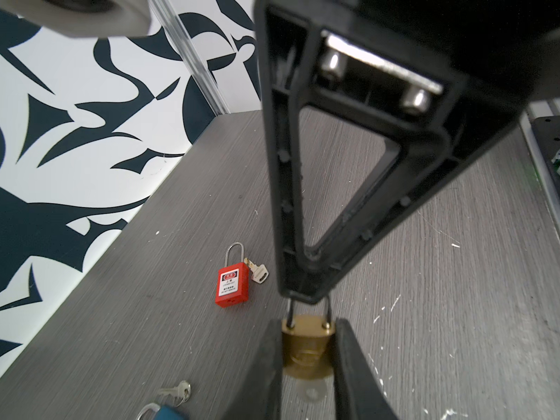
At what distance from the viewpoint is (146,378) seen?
32.0 cm

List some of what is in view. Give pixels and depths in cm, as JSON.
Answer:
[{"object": "brass padlock", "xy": [308, 348], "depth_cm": 9.0}, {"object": "bench", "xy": [434, 291], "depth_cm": 24.2}, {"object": "shackle", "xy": [328, 310], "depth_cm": 9.7}]

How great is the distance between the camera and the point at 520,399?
0.174 metres

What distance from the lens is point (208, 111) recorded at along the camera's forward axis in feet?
2.559

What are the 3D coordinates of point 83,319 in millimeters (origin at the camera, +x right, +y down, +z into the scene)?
(-313, 165, 428)

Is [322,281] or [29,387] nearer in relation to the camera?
[322,281]

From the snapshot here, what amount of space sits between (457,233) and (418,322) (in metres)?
0.115

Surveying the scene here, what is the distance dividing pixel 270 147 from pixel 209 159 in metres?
0.575

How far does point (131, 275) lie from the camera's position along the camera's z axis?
451 mm

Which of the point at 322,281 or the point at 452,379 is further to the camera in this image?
the point at 452,379

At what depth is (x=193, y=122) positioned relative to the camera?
736mm

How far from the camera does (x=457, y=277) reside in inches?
9.44

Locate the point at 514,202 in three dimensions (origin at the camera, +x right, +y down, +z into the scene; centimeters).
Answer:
(29.0, -0.9, 25.9)

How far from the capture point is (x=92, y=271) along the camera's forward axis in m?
0.500

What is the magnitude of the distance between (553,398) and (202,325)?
0.357 metres

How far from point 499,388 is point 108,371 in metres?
0.444

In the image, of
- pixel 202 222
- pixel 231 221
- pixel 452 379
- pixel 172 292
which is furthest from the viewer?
pixel 202 222

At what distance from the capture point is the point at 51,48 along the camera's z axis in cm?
47.6
